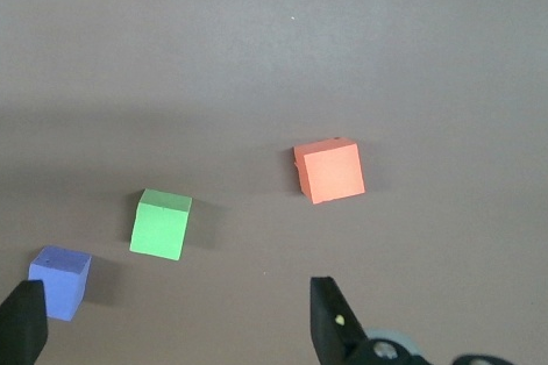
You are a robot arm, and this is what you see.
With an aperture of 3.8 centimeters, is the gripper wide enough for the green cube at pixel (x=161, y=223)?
no
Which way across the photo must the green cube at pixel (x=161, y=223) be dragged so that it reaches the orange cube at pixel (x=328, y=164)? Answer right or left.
right
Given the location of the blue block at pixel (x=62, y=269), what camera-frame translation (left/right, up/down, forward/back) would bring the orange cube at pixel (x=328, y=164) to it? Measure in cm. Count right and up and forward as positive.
[-31, -13, 2]
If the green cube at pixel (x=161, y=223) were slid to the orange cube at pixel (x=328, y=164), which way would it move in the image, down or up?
up
